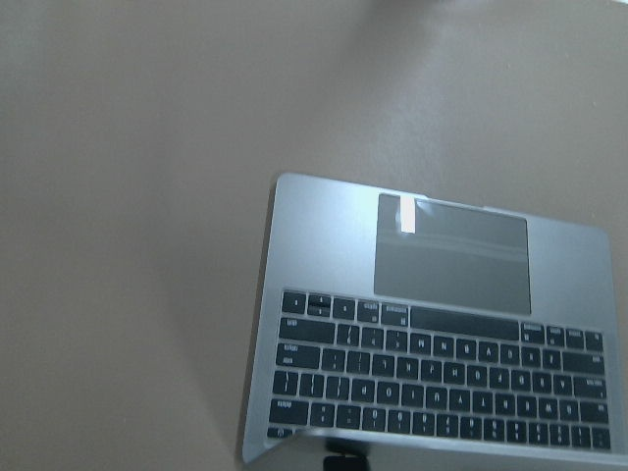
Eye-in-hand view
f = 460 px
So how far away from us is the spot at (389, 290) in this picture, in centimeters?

Around 36 cm.

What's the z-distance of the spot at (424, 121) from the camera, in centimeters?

About 42 cm from the camera.

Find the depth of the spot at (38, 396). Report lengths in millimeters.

Approximately 298 mm.

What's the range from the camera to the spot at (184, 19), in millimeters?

About 393 mm.

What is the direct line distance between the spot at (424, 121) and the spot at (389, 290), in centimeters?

Best guess: 16 cm.

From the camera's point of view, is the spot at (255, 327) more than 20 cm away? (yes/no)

Yes.

